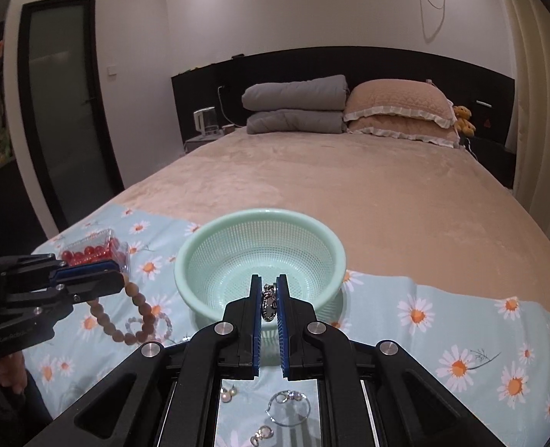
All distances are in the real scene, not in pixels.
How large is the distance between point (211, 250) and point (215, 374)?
0.294m

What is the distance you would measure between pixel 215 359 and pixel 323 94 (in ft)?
4.460

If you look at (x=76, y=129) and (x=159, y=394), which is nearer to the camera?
(x=159, y=394)

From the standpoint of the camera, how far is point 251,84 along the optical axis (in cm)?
165.1

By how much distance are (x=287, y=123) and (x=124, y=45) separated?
5.397 feet

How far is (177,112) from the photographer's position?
6.778ft

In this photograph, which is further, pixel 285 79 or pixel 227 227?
pixel 285 79

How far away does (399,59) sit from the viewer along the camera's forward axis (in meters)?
1.156

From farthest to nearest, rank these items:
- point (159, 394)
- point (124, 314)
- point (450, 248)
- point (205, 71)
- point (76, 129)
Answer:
point (205, 71) → point (76, 129) → point (450, 248) → point (124, 314) → point (159, 394)

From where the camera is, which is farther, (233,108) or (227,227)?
(233,108)

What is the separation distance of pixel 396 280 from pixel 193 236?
0.975 feet

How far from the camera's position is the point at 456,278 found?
288mm

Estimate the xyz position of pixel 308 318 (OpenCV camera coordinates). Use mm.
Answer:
(14, 38, 91)

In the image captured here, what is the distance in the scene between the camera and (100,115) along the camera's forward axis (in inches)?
52.27

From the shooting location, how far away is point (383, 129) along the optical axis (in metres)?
1.153

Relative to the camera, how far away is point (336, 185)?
1.994 feet

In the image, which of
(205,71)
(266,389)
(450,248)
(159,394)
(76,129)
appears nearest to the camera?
(159,394)

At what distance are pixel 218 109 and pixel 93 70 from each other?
3.856 feet

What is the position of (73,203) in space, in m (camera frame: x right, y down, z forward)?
(-1.478, -0.150, 1.269)

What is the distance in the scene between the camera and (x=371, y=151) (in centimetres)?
88.3

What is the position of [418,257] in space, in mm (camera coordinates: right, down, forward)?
(244, 57, 346)

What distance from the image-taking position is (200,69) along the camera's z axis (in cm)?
174.5

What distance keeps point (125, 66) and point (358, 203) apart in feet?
6.959
